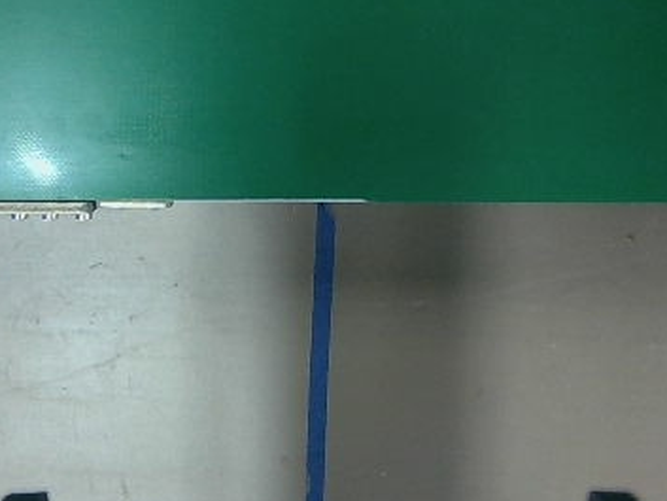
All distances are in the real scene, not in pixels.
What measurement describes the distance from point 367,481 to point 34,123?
0.872 feet

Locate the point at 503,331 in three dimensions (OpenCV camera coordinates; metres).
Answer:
(0.090, 0.043, 0.482)

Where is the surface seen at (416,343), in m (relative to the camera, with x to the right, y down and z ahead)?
(0.044, 0.049, 0.479)

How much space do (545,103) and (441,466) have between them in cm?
21.6

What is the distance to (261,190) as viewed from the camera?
1.251 feet

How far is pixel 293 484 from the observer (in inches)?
19.33

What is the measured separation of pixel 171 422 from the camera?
0.476 metres

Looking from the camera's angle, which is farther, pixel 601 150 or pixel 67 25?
pixel 601 150

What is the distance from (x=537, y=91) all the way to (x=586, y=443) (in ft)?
0.709

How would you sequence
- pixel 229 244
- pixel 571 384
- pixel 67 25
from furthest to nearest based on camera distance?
1. pixel 571 384
2. pixel 229 244
3. pixel 67 25

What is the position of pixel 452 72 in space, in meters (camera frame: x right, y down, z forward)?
(0.051, -0.076, 0.378)

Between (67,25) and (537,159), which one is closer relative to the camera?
(67,25)

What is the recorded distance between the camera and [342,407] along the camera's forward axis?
1.585ft

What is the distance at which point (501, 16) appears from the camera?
14.74 inches

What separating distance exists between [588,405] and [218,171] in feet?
0.825

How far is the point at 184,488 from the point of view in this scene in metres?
0.485

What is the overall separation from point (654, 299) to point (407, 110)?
19.5 centimetres

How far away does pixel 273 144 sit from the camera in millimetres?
378

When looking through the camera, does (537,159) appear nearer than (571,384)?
Yes

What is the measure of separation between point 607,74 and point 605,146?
0.102ft

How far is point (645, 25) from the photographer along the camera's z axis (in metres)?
0.381

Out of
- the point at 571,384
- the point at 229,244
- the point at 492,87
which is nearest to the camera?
the point at 492,87

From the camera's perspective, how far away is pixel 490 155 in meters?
0.388
